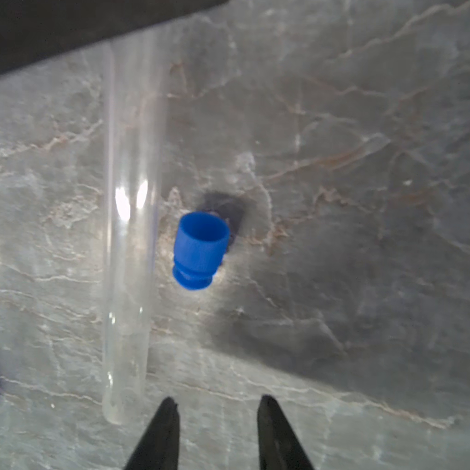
(1) I'd like the distance from the camera to the loose blue stopper. [cm]
Solution: 8.5 cm.
(2) Ignore everything else; how wide is the loose blue stopper, in cm?
Solution: 1.5 cm.
